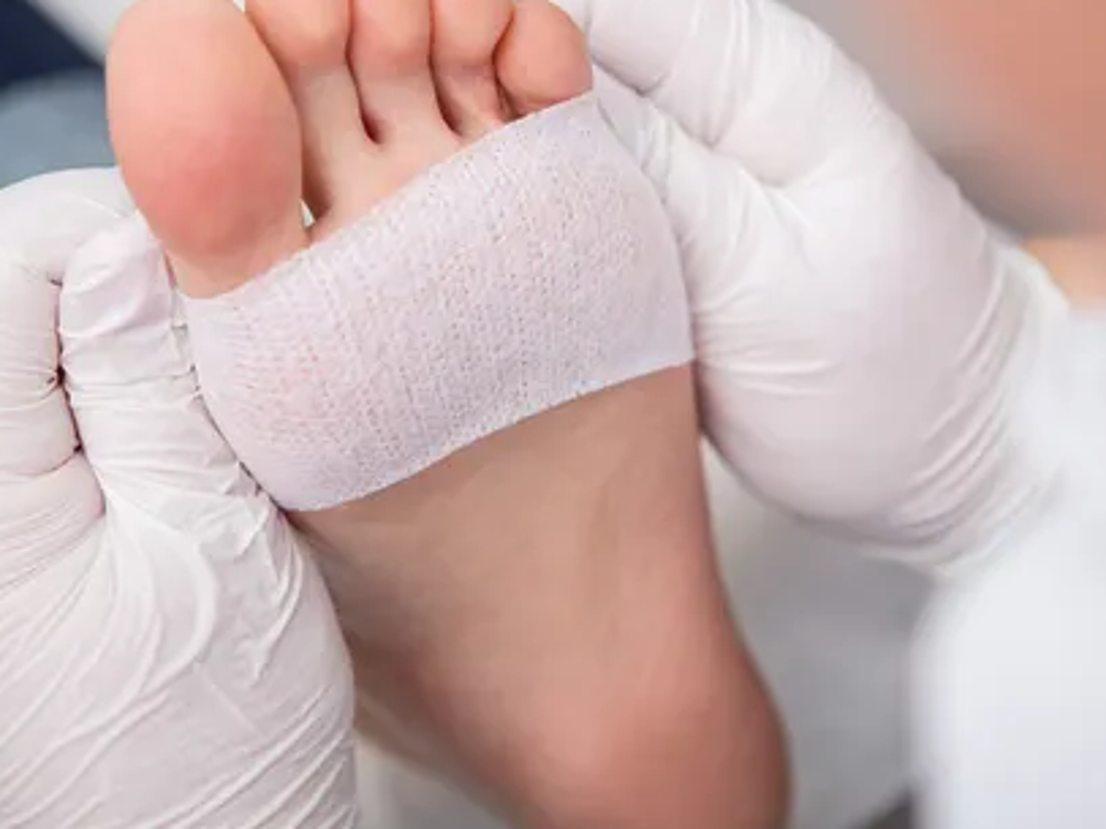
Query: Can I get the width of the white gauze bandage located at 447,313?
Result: From the image, the width of the white gauze bandage located at 447,313 is estimated at 45 mm.
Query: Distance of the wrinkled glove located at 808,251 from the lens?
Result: The wrinkled glove located at 808,251 is at a depth of 488 mm.
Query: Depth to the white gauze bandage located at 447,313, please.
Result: The white gauze bandage located at 447,313 sits 434 mm from the camera.
